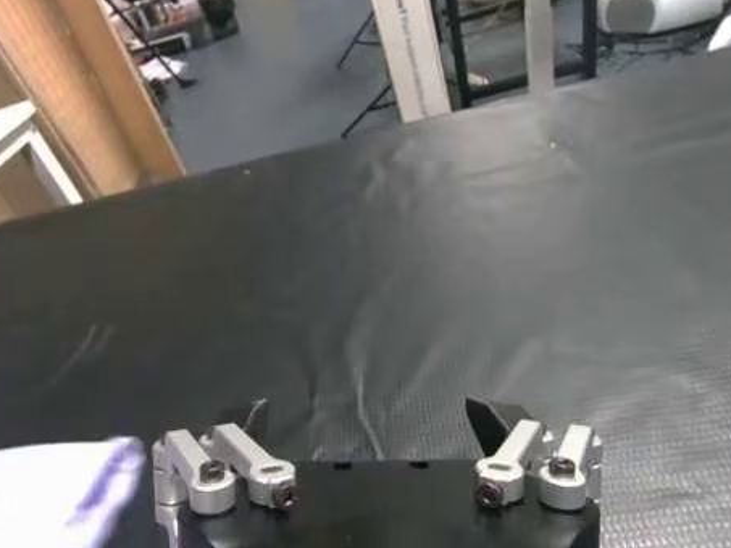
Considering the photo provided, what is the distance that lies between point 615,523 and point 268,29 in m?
4.90

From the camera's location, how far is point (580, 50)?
235.7 centimetres

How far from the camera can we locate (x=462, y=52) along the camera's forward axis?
82.54 inches

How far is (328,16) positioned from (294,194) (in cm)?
428.6

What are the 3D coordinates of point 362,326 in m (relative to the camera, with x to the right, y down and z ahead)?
(-0.002, 0.033, 0.330)

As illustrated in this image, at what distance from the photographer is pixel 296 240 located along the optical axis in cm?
42.2

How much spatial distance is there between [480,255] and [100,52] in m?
2.24

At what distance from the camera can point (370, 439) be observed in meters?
0.27

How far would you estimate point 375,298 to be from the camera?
34.6cm

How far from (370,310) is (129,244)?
274 mm

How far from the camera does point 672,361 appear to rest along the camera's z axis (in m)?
0.26

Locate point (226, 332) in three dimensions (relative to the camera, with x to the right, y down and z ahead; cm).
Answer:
(-9.5, 4.0, 35.9)

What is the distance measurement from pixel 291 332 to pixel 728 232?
26.5 centimetres

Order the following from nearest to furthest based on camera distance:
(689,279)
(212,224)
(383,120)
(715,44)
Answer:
(689,279) < (212,224) < (715,44) < (383,120)

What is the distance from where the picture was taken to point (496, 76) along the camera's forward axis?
254.5 cm

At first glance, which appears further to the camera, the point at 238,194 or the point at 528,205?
the point at 238,194

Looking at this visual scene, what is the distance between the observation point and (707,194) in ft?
1.11

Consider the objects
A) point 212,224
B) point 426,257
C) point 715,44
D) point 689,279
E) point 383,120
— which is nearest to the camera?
point 689,279

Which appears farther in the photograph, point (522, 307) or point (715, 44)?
point (715, 44)

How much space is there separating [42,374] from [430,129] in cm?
38.3

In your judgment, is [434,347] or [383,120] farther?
[383,120]

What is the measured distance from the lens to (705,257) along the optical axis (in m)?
0.30

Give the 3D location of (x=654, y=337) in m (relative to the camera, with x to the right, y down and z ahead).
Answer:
(0.145, 0.032, 0.271)
